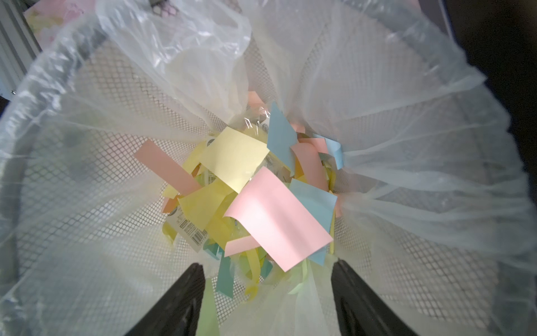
What planar move lines the claw up with the pink note at <150, 154>, no forward motion, in inches? A rough figure will do. Answer: 4 left and 1 up
How much more forward travel do the fingers need to be level with the pink note at <150, 154>, in inches? A rough figure will do. Just the number. Answer: 3
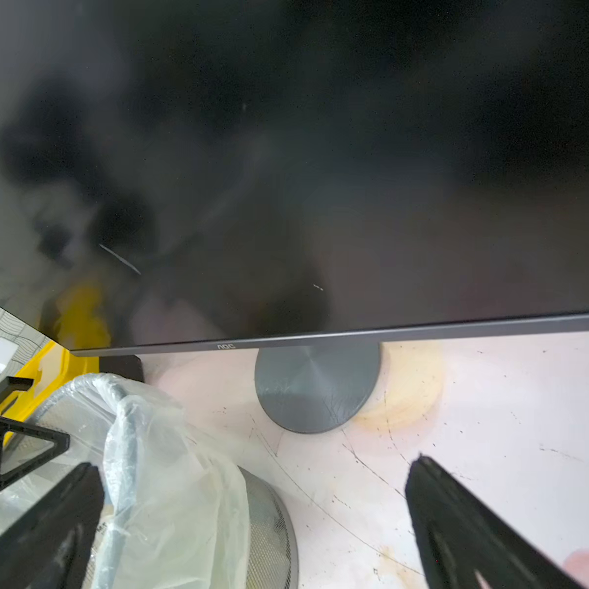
What planar move lines the claw up with the black monitor at <210, 174>, no forward motion, in inches? A rough figure will do. Answer: 1 left and 2 up
How much more forward travel do the fingers need to be level with the black monitor at <210, 174>, in inches? A rough figure will do. Just the number. Answer: 5
